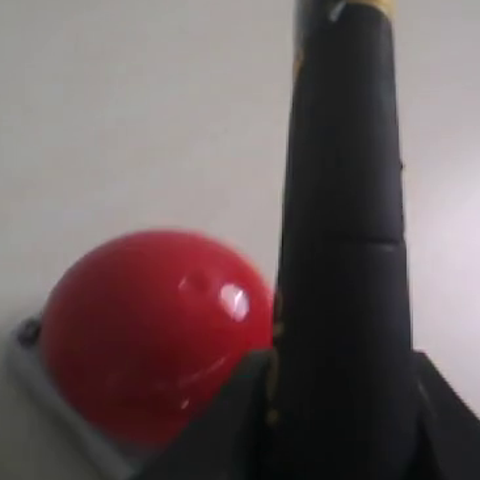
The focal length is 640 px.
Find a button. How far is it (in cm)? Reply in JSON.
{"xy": [154, 332], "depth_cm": 21.5}
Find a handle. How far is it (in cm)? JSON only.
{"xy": [342, 227], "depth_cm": 8.8}
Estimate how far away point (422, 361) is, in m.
0.11
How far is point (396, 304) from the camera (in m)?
0.09
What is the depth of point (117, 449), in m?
0.24
